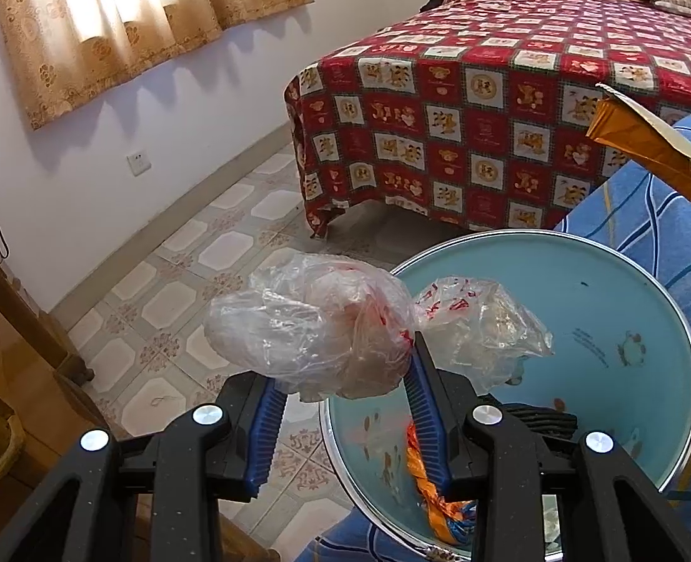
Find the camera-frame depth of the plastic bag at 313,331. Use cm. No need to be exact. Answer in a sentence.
The scene depth at the plastic bag at 313,331 is 10 cm.
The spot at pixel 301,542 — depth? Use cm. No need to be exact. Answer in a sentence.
From where the picture was taken, the spot at pixel 301,542 is about 64 cm away.
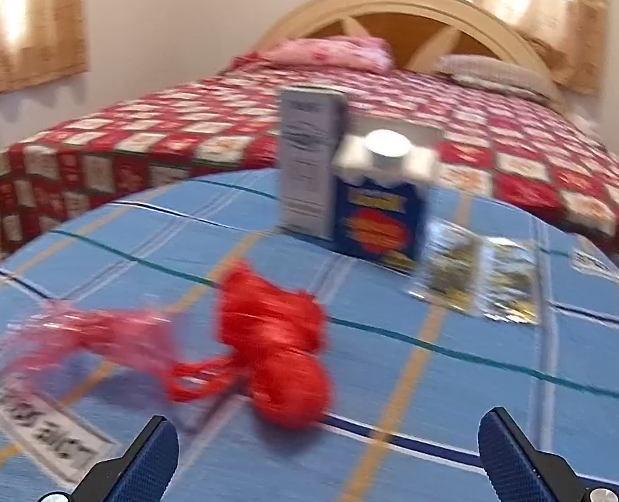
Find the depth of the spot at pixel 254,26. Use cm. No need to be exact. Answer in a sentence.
The scene depth at the spot at pixel 254,26 is 251 cm.
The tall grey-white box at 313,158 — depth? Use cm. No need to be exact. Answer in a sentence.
From where the picture was taken, the tall grey-white box at 313,158 is about 34 cm away.
